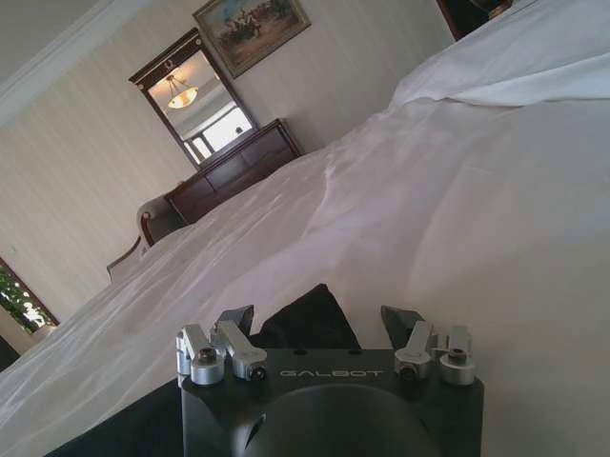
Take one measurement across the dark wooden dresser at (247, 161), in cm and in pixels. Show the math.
Real size: about 111.8 cm
Edge pixels: (173, 207), (290, 135)
Apparent size = sqrt((290 - 173)^2 + (207 - 135)^2) = 137 px
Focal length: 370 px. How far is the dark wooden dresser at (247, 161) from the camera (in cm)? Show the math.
Depth = focal length * real size / apparent size = 370 * 111.8 / 137 = 301.9 cm
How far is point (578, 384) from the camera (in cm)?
11.0
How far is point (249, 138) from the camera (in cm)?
287.7
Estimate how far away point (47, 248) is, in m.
3.63
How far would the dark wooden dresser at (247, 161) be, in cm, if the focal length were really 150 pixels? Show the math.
Depth = focal length * real size / apparent size = 150 * 111.8 / 137 = 122.4 cm
